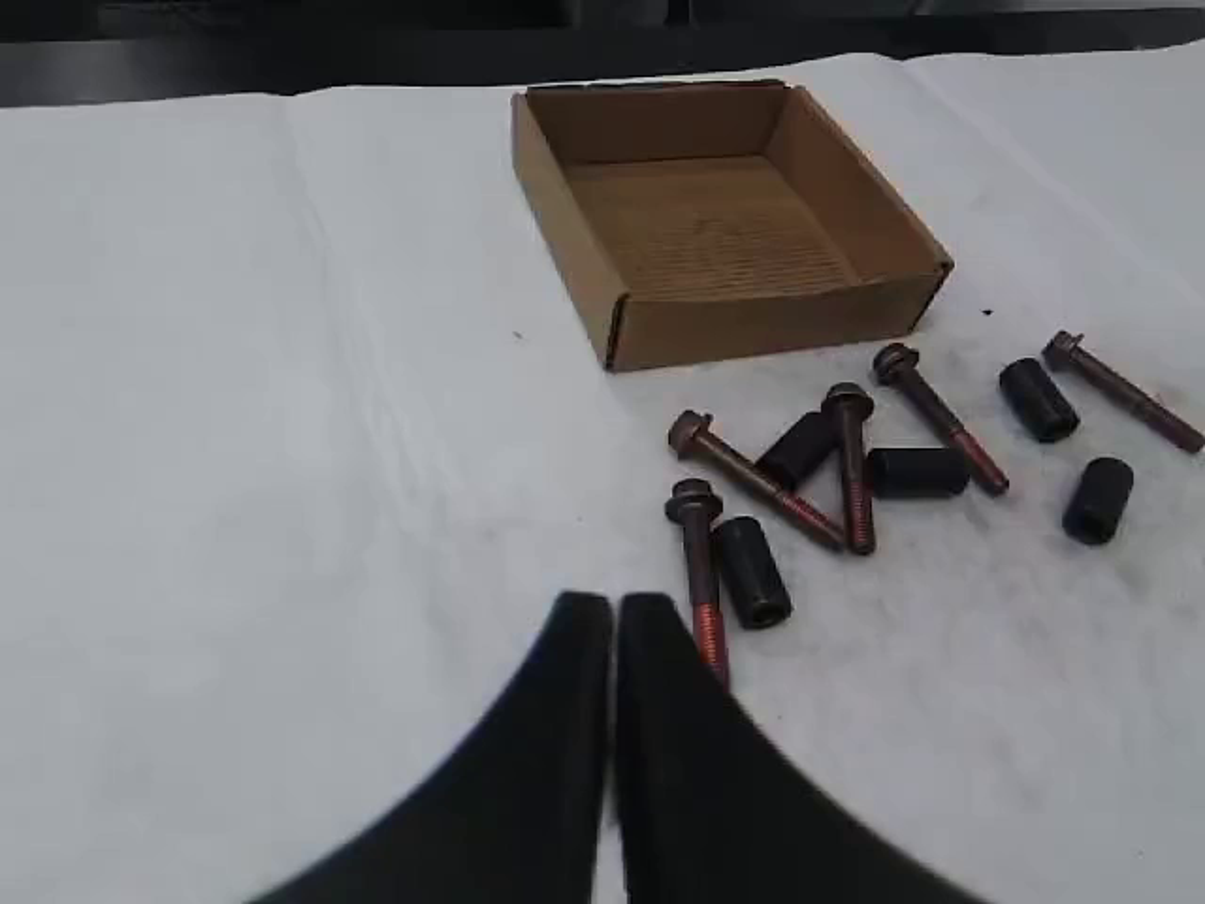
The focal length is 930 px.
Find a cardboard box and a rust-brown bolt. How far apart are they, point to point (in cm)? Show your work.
Cardboard box: pixel (718, 225), depth ≈ 45.5 cm
Rust-brown bolt: pixel (691, 437), depth ≈ 33.5 cm
Offset across the image ≈ 10.4 cm
Depth offset = 45.5 − 33.5 = 12.0 cm
Straight-line distance = √(offset across the image² + depth offset²) = √(10.4² + 12.0²) = 15.9 cm
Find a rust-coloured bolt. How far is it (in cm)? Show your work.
Location: (897, 371)
Edges: (881, 350), (1006, 477)
Span in pixels = √((1006 − 881)² + (477 − 350)²) = 178 px
Actual span ≈ 7.0 cm
Distance from the camera = focal length × actual span ÷ span in pixels = 930 × 7.0 ÷ 178 = 36.6 cm
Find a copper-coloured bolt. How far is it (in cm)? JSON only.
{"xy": [848, 403], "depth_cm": 36.1}
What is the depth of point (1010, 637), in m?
0.31
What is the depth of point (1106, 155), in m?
0.57
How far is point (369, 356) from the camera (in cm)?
36.1
